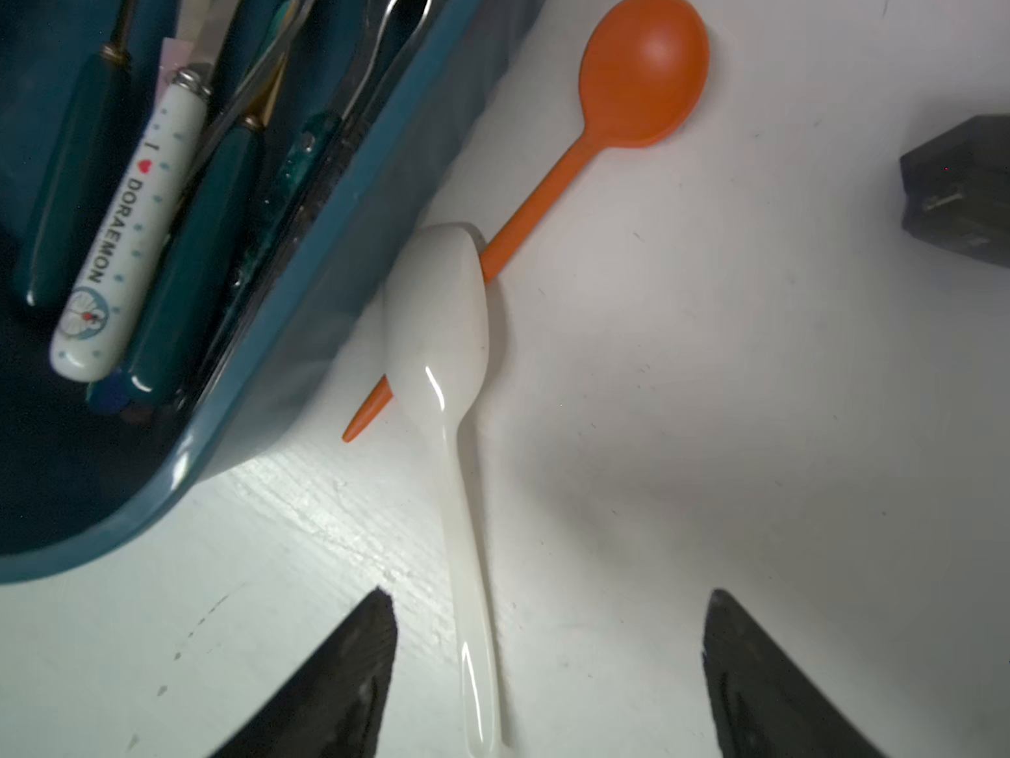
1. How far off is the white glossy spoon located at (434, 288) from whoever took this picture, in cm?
13.8 cm
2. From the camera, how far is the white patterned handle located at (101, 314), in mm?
119 mm
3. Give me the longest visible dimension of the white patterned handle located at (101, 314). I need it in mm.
82 mm
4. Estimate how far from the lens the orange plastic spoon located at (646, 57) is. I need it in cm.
14.1 cm
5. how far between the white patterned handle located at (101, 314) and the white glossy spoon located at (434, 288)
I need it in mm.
90 mm
